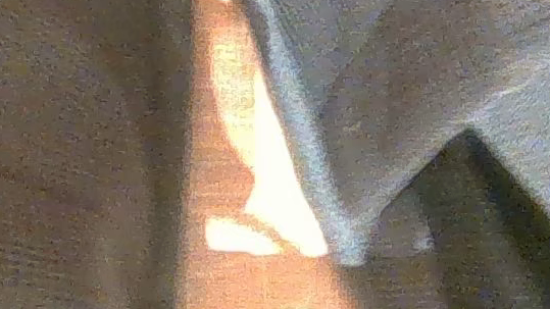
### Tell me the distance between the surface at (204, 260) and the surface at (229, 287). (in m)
0.008 m.

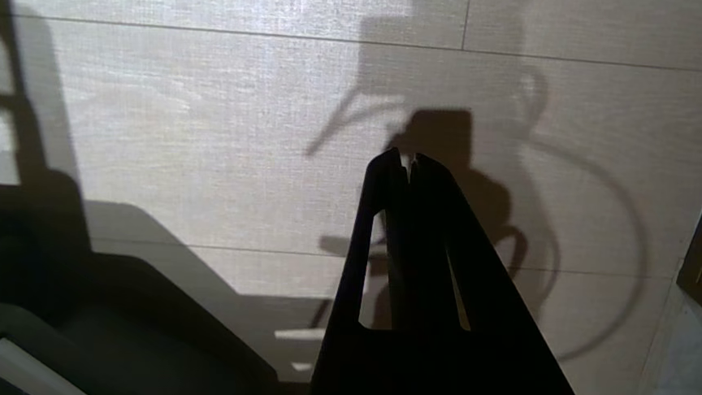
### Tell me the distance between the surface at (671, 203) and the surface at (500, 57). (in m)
0.215 m.

